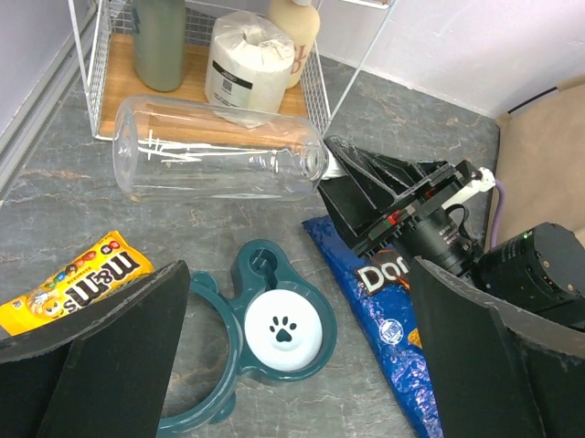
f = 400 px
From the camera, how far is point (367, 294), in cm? 47.7 cm, roughly.
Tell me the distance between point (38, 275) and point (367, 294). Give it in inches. It comes to 14.3 in.
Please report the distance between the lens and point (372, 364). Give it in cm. Point (372, 364) sits about 47.2 cm away.
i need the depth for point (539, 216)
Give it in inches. 21.0 in from the camera.
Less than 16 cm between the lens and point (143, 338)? Yes
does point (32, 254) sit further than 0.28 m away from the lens Yes
